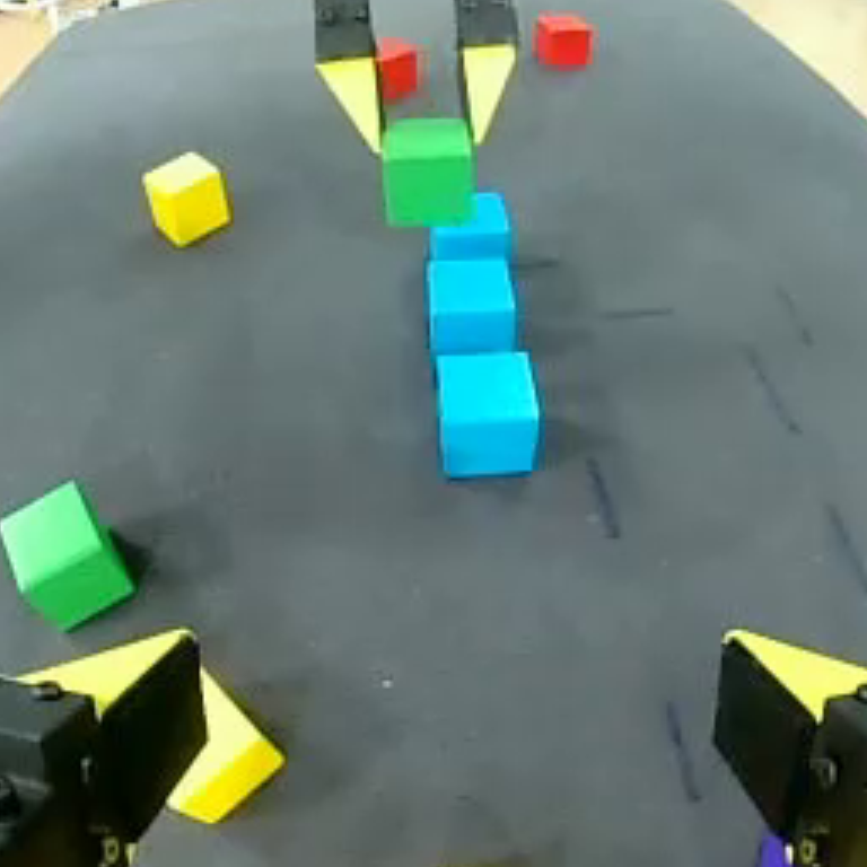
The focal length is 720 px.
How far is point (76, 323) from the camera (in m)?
0.286
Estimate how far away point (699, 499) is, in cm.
23.7
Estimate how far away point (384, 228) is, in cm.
33.3
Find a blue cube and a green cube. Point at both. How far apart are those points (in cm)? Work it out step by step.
Blue cube: at (489, 397), depth ≈ 22.6 cm
Green cube: at (69, 570), depth ≈ 18.0 cm
Offset across the image ≈ 13.3 cm
Depth offset = 22.6 − 18.0 = 4.6 cm
Distance = √(offset across the image² + depth offset²) = √(13.3² + 4.6²) = 14.1 cm
